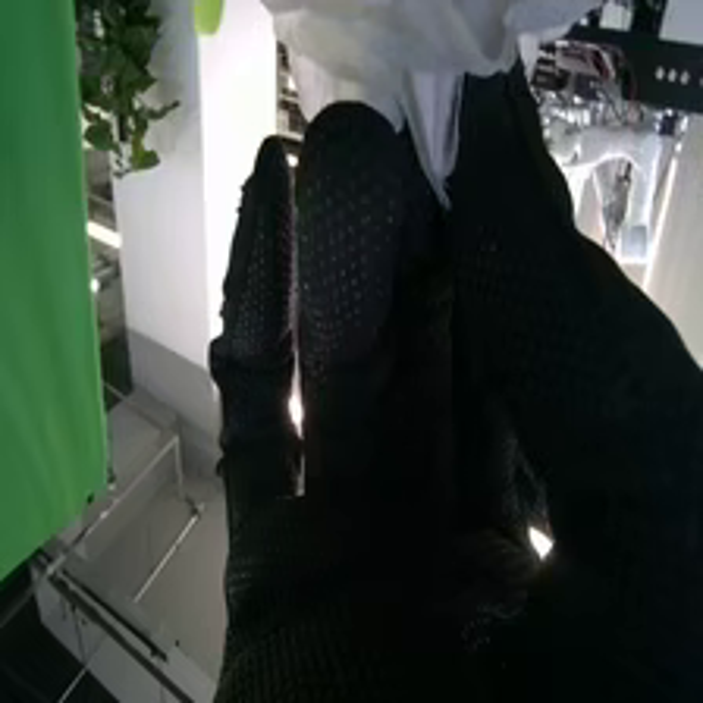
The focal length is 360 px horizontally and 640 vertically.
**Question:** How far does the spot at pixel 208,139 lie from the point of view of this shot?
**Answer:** 2.37 m

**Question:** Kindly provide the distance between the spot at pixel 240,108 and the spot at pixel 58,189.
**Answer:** 1.51 m

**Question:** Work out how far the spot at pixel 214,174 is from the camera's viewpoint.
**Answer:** 2.43 m

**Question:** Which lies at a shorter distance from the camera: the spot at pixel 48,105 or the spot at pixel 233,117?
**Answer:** The spot at pixel 48,105

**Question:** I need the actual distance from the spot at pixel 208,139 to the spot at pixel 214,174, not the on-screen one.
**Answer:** 0.13 m

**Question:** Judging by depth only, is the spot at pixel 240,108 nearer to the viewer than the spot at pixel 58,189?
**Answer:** No

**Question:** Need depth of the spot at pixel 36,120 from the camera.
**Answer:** 0.91 m

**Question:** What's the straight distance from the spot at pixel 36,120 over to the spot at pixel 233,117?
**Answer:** 1.53 m

